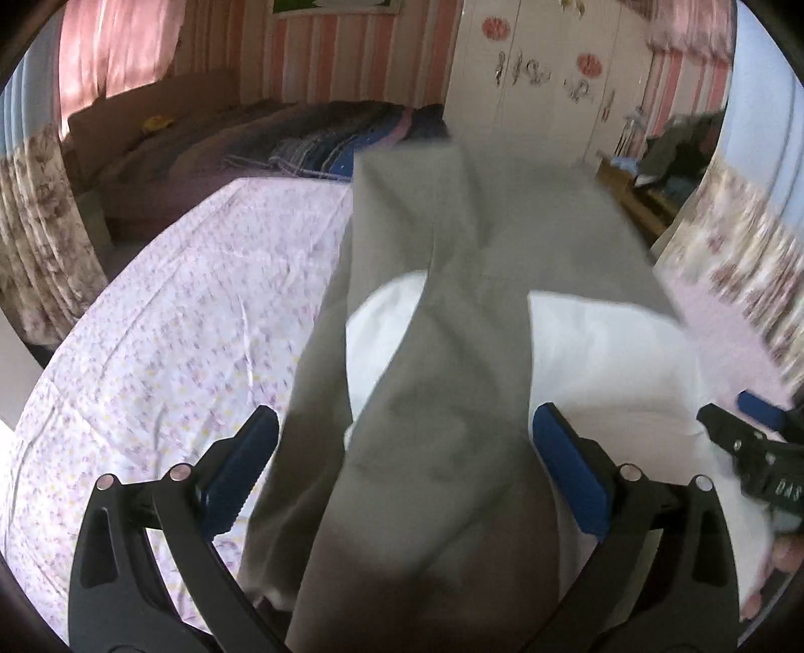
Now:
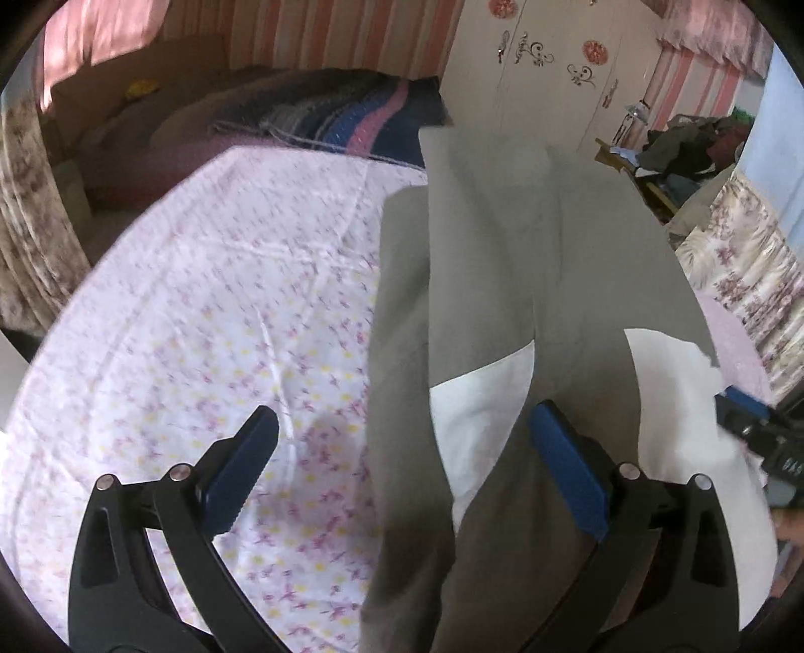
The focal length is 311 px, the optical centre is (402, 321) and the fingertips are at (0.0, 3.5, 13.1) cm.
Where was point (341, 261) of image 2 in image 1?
[310, 263]
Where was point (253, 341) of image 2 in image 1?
[233, 320]
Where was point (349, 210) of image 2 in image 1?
[324, 224]
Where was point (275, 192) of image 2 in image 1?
[266, 213]
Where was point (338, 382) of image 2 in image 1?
[292, 347]
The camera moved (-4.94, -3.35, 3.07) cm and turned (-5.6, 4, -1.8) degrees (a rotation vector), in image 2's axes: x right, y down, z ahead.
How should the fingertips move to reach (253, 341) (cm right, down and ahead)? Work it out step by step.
Match in image 1: (233, 320)
Lens distortion: significant, but it mostly cancels in the depth
Without the rotation = (233, 320) rotated by (5.6, -4, 1.8) degrees = (203, 283)
Parallax in y = 283 - 341 = -58 px
Pixels from centre = 283 - 321 = -38 px
Depth = (focal length · move down - pixels from centre · move ahead) / parallax = (311 · (-3.35) - (-38) · 3.07) / (-58) = (-1041.85 - (-116.66)) / (-58) = -925.19 / (-58) = 16.0 cm
Right of the camera ≈ -8.4 cm
Down from the camera ≈ 1.1 cm
Offset = (right, down, depth) - fingertips = (-8.4, 1.1, 16.0) - (0.0, 3.5, 13.1) = (-8.4, -2.4, 2.9) cm
Would the fingertips close on that exact spot? no
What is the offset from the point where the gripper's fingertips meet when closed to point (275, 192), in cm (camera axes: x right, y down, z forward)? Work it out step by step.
Match in image 1: (266, 213)
Lens distortion: too large to triangulate
Estimated depth ≈ 24.0 cm
Right of the camera ≈ -11.1 cm
Down from the camera ≈ -11.3 cm
Offset = (right, down, depth) - fingertips = (-11.1, -11.3, 24.0) - (0.0, 3.5, 13.1) = (-11.1, -14.8, 10.9) cm
Would the fingertips close on that exact spot? no
